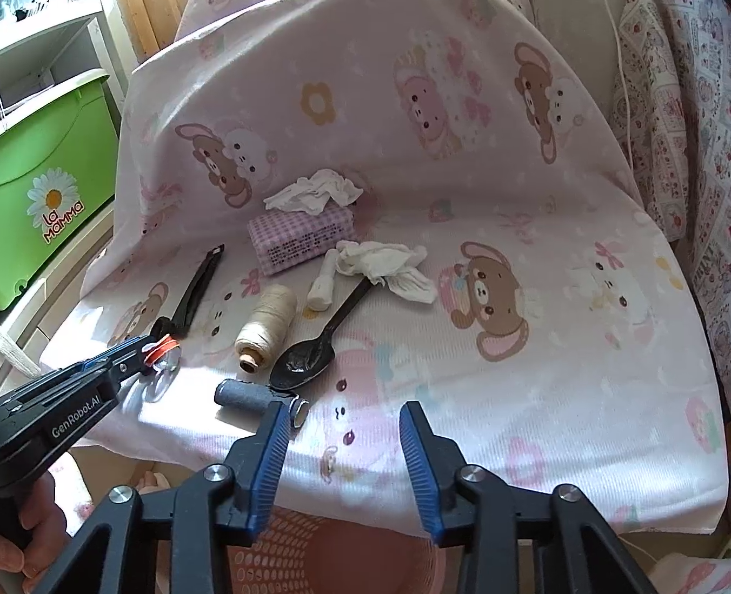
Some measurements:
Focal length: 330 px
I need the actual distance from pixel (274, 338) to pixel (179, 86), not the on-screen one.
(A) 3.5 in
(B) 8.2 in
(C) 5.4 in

B

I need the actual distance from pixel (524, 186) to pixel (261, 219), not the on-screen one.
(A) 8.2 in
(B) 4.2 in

A

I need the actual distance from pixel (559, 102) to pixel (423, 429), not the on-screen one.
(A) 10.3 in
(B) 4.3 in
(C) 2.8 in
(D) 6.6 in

A

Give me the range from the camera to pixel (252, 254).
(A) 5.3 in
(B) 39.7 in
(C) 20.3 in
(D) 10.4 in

D

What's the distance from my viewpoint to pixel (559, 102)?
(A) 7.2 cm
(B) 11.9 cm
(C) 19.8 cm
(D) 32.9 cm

C

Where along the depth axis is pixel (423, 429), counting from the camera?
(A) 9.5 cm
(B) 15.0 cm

A

